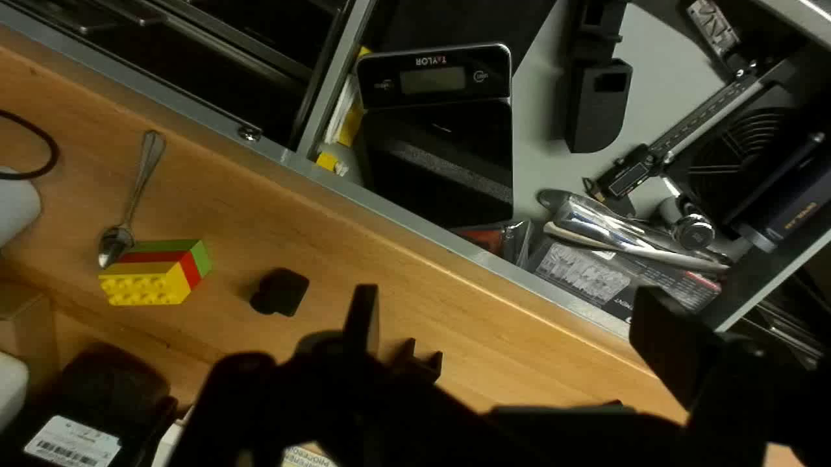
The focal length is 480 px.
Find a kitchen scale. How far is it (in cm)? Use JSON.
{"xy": [437, 137], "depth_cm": 48.9}
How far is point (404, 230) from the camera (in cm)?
44.8
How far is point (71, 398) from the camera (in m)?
0.480
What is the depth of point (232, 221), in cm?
42.5
